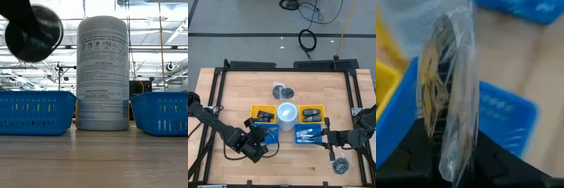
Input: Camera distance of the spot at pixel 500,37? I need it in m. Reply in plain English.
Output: Approximately 0.29 m.
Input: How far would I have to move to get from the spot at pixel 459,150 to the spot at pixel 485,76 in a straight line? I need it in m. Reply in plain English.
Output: About 0.21 m, straight-line.
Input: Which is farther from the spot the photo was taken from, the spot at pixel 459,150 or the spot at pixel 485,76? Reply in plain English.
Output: The spot at pixel 485,76, I'd say.
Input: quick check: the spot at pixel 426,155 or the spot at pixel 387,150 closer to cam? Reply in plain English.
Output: The nearer one is the spot at pixel 426,155.
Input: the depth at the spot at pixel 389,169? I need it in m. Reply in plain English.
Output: It's roughly 0.06 m from the lens.
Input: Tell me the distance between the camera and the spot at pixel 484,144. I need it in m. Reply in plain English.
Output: Maybe 0.08 m.
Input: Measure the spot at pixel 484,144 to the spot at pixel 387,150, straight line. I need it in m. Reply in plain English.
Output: Close to 0.18 m.
